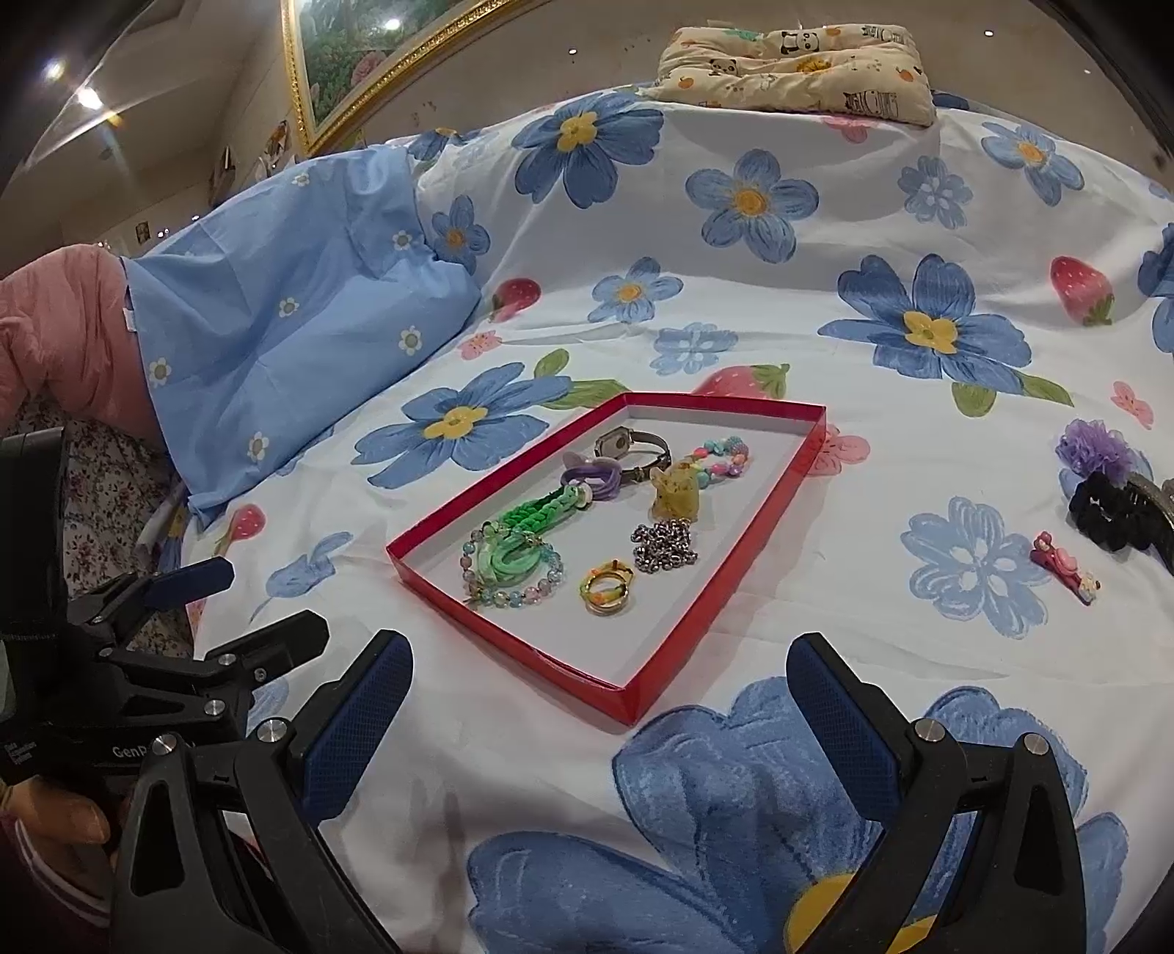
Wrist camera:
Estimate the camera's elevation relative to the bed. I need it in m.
It's 0.174 m up.
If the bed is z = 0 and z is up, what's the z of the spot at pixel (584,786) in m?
It's 0.024 m up.
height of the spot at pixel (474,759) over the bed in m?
It's 0.021 m up.
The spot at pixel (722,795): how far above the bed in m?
It's 0.023 m up.
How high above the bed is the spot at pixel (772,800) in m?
It's 0.022 m up.
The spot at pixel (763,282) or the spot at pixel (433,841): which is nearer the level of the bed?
The spot at pixel (433,841) is lower.
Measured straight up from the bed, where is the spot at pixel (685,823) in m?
Its height is 0.019 m.
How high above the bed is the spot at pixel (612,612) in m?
Its height is 0.000 m.
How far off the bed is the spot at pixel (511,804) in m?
It's 0.015 m up.
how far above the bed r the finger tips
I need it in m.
I'd estimate 0.073 m.
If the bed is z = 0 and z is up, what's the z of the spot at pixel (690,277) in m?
Its height is 0.092 m.
